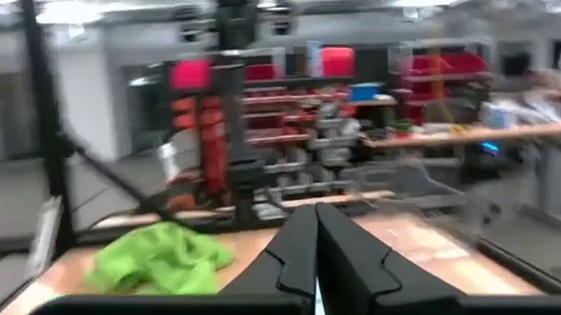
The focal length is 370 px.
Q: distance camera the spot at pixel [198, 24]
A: ~0.567 metres.
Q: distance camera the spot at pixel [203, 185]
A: ~2.604 metres.
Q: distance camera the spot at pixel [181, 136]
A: ~2.831 metres.
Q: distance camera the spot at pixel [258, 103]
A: ~2.401 metres.
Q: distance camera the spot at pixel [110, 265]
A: ~0.566 metres.
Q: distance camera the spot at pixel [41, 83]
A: ~0.666 metres.
